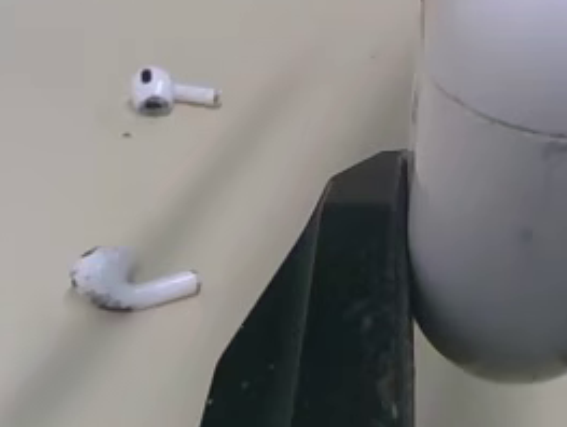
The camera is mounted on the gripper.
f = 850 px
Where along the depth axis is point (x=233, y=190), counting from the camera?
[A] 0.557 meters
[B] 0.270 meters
[B]
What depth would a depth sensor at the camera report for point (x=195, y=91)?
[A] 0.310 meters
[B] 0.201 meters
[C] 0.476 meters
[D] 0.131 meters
[A]
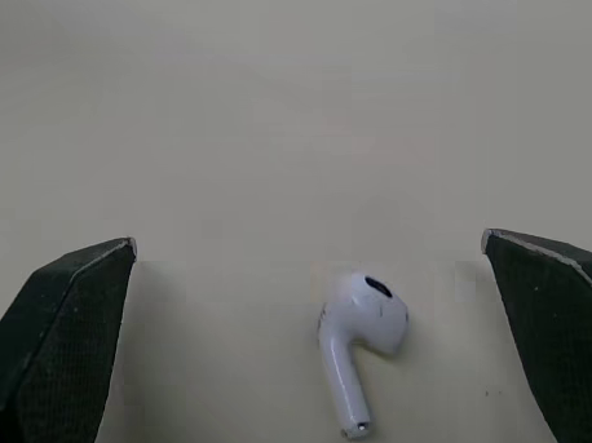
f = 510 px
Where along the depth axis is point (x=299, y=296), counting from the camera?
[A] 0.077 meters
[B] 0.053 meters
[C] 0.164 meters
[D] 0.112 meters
[D]
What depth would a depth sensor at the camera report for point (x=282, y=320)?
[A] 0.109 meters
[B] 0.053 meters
[A]
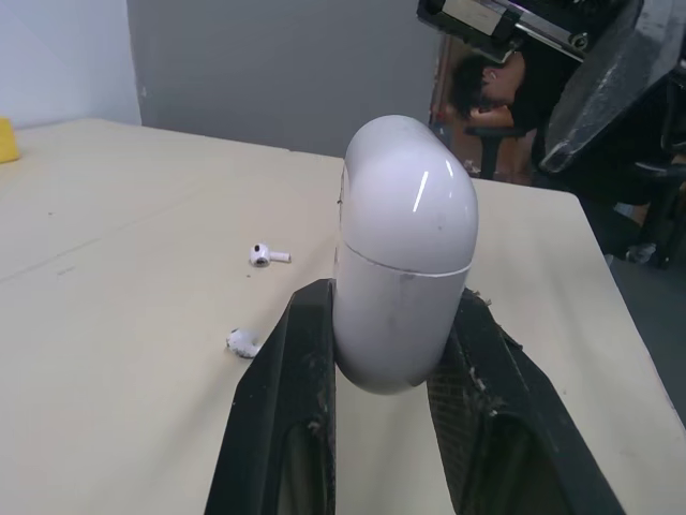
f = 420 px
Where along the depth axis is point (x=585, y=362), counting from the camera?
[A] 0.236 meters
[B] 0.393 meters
[A]
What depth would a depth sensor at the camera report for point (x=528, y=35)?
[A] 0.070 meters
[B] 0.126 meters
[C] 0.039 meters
[B]
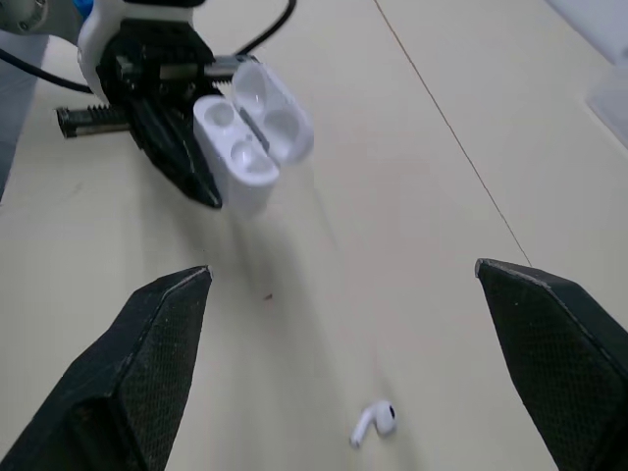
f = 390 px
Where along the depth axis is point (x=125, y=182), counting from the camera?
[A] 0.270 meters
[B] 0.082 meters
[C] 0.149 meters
[A]
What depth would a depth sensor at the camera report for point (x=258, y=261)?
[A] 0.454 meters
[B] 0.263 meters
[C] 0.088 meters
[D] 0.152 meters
[B]
